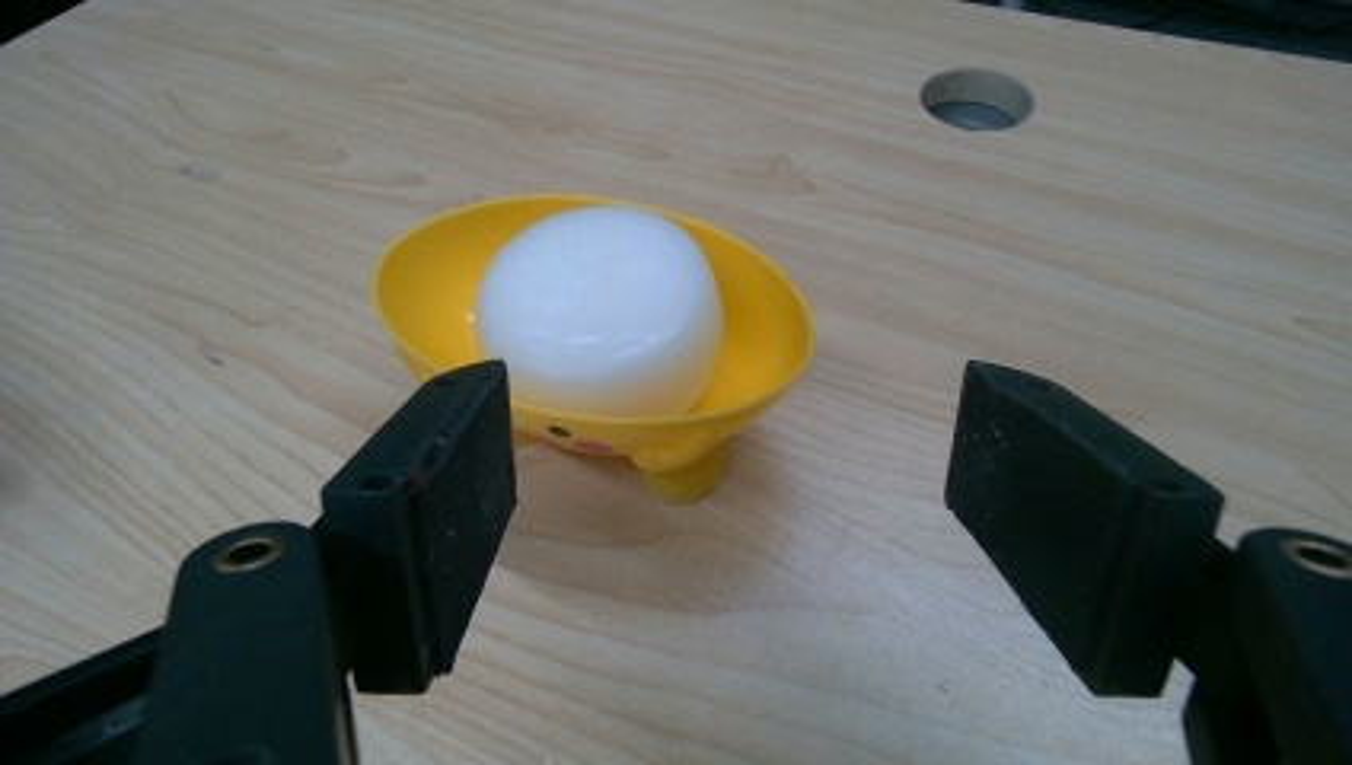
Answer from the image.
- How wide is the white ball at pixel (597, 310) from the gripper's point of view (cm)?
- 6.4 cm.
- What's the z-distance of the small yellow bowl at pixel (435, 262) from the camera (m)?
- 0.213 m.
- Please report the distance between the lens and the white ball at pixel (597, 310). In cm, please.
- 17.2 cm.
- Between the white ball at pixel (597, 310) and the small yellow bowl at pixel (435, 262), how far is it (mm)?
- 71 mm.
